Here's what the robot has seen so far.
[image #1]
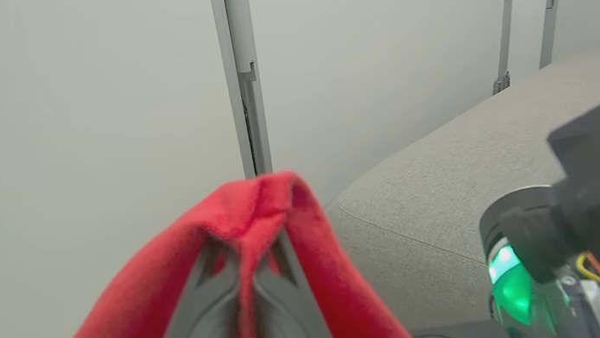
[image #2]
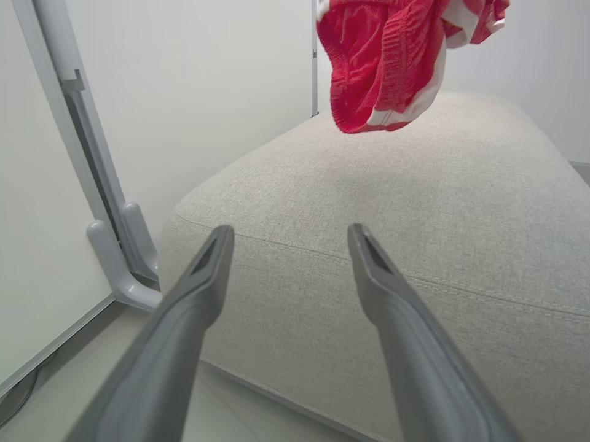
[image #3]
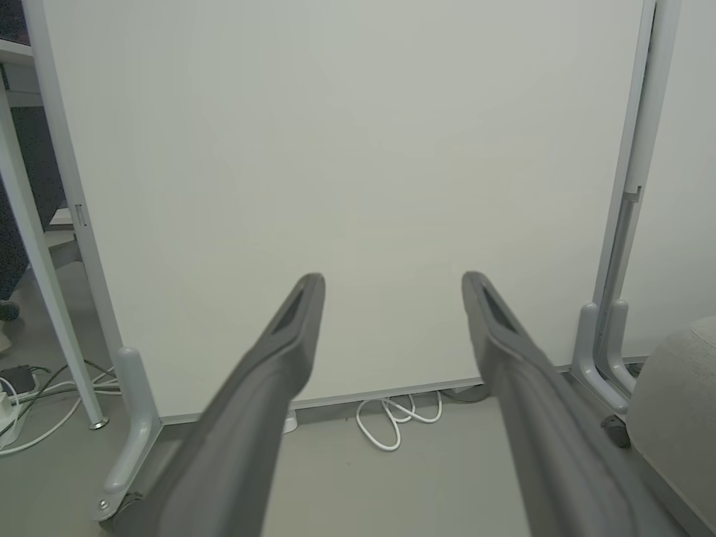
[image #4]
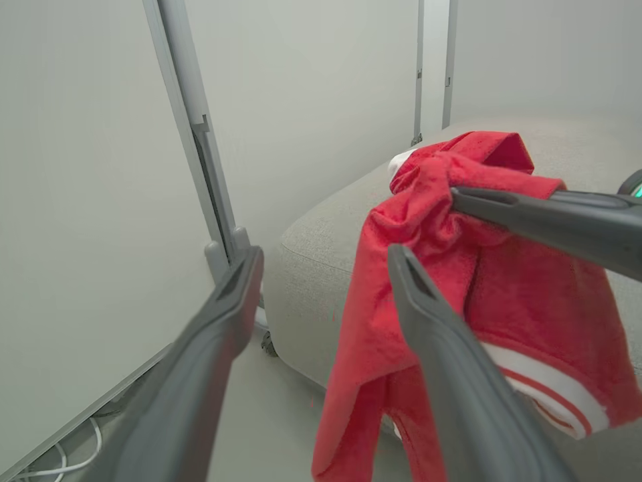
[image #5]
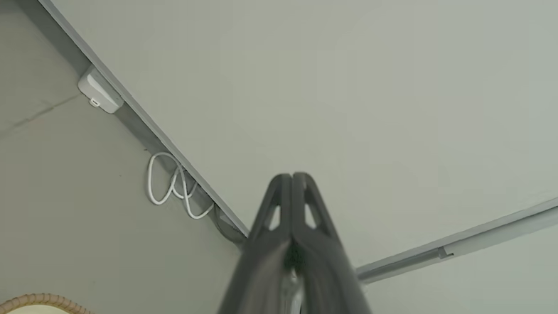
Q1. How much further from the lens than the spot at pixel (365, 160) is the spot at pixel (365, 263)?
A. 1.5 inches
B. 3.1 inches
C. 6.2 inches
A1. C. 6.2 inches

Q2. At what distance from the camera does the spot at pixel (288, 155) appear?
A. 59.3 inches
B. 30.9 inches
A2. B. 30.9 inches

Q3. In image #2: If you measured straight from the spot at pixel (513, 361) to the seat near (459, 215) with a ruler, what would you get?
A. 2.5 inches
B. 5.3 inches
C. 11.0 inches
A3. B. 5.3 inches

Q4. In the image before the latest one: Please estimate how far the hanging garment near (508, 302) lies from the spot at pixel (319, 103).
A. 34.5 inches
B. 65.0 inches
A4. A. 34.5 inches

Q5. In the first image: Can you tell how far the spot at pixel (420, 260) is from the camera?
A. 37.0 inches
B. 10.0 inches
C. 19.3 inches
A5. C. 19.3 inches

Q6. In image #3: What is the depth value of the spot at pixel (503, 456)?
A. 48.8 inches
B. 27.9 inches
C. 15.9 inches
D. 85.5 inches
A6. B. 27.9 inches

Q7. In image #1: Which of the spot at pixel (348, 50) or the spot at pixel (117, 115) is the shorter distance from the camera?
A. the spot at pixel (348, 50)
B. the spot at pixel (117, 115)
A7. B. the spot at pixel (117, 115)

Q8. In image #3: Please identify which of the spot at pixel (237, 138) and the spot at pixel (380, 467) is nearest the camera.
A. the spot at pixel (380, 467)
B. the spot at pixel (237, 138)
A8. B. the spot at pixel (237, 138)

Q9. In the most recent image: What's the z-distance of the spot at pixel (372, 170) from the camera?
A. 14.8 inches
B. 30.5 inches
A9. B. 30.5 inches

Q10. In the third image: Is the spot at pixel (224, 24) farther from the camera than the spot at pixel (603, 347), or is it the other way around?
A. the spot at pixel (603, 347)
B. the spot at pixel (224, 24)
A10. A. the spot at pixel (603, 347)

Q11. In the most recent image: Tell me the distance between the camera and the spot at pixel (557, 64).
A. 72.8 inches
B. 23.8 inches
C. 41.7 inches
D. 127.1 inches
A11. B. 23.8 inches

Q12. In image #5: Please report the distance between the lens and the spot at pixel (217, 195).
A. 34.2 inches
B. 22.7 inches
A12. A. 34.2 inches

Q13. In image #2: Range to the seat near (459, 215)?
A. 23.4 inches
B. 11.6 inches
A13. B. 11.6 inches

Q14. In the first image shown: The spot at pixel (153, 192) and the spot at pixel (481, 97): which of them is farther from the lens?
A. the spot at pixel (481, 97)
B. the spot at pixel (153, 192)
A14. A. the spot at pixel (481, 97)

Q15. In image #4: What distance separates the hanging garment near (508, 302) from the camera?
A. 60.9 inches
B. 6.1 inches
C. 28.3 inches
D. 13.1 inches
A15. B. 6.1 inches

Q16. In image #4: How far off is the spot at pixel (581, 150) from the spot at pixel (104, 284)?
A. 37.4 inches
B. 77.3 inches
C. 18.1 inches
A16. A. 37.4 inches

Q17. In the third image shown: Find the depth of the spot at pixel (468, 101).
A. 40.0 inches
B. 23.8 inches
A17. B. 23.8 inches

